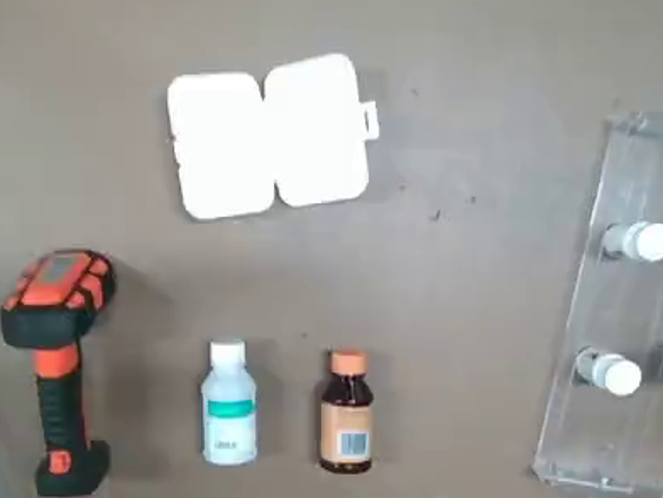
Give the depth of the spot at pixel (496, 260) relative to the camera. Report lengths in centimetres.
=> 56.6 cm.
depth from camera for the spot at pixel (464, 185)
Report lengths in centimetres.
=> 56.1 cm.
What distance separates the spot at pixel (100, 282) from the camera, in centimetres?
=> 51.6 cm.
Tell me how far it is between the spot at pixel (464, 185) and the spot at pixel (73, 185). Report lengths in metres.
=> 0.328 m.
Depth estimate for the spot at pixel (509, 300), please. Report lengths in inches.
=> 22.4 in.
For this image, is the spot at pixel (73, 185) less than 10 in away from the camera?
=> No.
